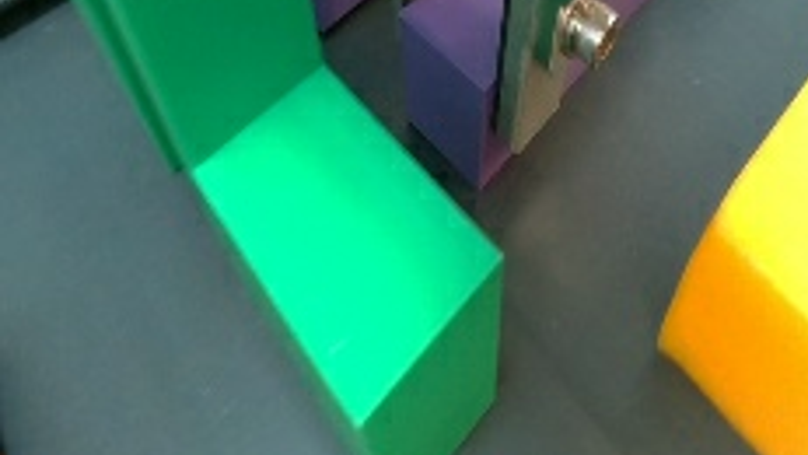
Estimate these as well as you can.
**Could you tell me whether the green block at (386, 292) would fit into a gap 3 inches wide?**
Yes

